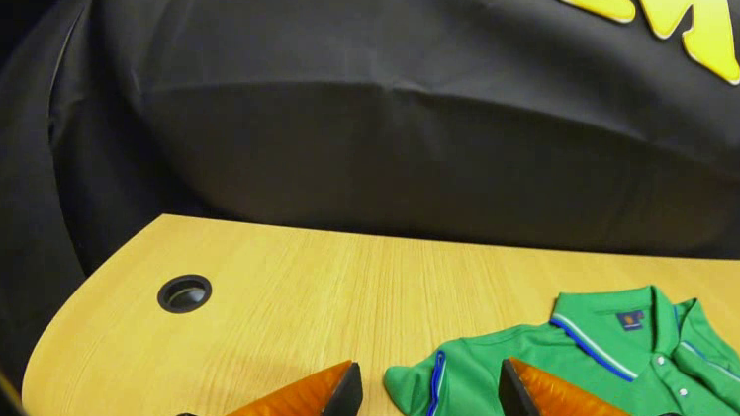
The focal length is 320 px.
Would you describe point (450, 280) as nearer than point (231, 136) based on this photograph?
Yes

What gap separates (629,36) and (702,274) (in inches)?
15.35

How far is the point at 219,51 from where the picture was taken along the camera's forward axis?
283mm

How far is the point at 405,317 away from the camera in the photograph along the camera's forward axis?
0.232 meters

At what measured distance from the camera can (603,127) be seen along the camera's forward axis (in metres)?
0.262

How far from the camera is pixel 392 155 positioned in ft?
1.025

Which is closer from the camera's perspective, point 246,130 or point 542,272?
point 542,272

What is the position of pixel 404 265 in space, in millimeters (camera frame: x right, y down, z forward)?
(32, 62, 297)

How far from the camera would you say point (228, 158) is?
1.092 feet

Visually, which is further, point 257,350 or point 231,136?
point 231,136

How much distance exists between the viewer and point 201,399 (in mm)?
143

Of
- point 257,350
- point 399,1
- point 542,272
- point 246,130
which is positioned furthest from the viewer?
point 246,130

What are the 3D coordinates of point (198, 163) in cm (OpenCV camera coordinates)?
(-20.9, -6.4, 33.9)

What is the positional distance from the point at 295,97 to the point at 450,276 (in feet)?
0.827

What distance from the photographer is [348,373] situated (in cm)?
12.4

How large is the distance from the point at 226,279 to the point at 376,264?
5.65 inches

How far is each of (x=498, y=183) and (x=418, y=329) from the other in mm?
189

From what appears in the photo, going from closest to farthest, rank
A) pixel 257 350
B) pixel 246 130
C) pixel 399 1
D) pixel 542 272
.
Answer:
pixel 257 350, pixel 399 1, pixel 542 272, pixel 246 130

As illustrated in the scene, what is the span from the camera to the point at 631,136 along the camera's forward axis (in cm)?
25.8

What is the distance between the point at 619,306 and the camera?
0.732ft

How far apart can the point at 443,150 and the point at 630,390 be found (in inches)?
11.79

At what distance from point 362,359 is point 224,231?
22.7cm

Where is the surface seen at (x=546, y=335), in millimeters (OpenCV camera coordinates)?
(136, 114, 202)
